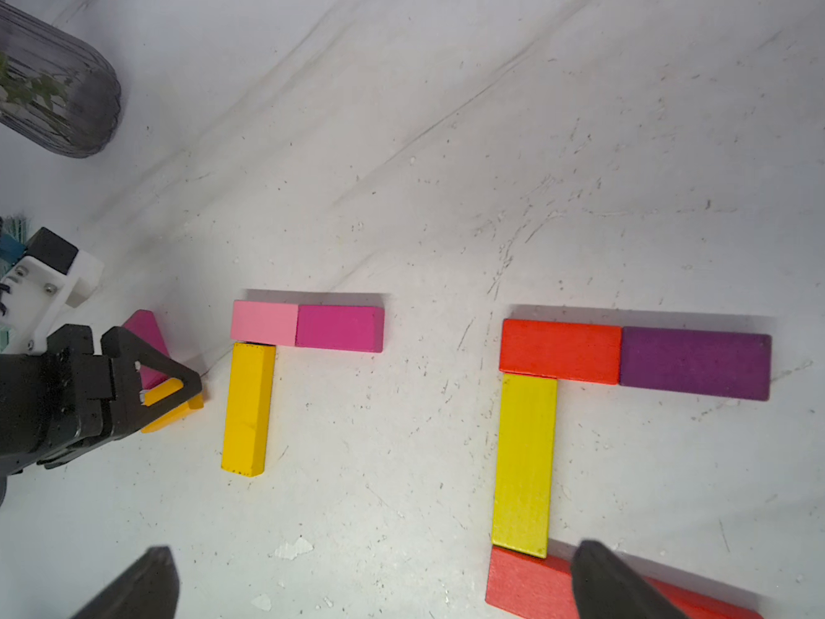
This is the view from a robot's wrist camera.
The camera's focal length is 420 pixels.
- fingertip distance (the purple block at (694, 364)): 0.193 meters
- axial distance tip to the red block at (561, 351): 0.136 meters
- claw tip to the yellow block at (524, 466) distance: 0.160 meters
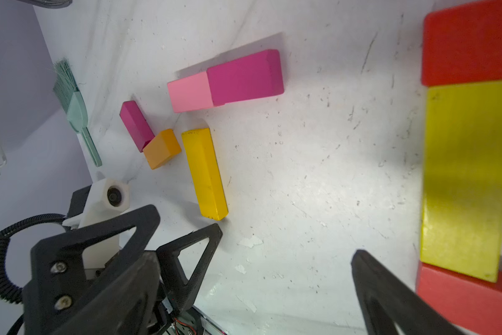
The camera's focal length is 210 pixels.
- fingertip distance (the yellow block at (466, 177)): 0.104 meters
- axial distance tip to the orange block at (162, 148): 0.156 meters
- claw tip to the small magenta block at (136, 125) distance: 0.242 meters
